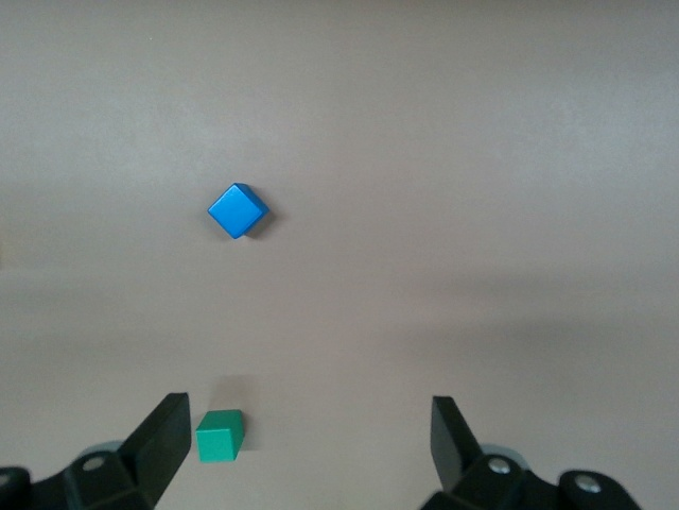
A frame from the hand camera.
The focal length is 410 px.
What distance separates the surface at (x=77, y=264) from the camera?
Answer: 56.1 centimeters
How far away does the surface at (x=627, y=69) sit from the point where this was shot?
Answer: 51.0 centimeters
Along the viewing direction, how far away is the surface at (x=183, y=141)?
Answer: 53.1 centimeters
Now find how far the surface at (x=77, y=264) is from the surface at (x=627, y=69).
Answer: 76.4 centimeters
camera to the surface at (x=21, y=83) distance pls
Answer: 52.0 centimeters
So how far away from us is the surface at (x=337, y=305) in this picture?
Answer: 56.7 centimeters
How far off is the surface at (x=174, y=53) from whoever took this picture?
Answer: 51.2 centimeters
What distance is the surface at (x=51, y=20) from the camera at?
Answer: 50.7 centimeters
